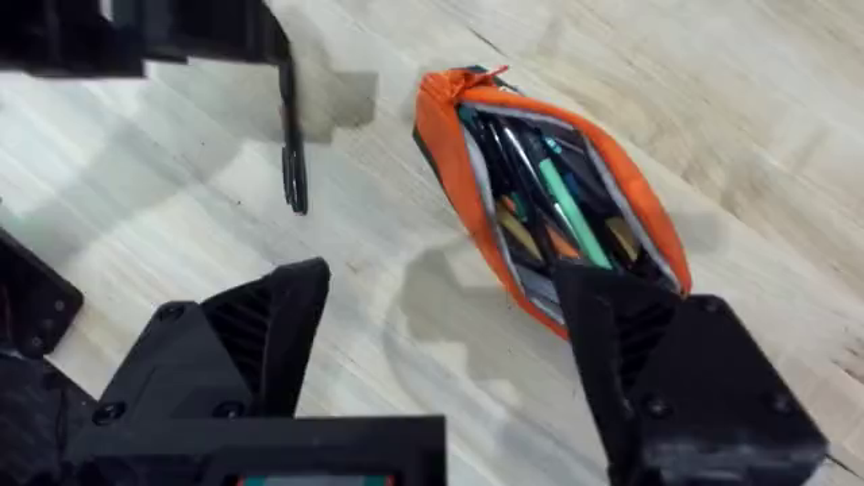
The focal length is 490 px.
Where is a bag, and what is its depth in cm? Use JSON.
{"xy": [554, 200], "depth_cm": 34.7}
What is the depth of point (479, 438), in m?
0.401
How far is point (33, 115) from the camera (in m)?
0.436
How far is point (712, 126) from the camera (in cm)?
36.9
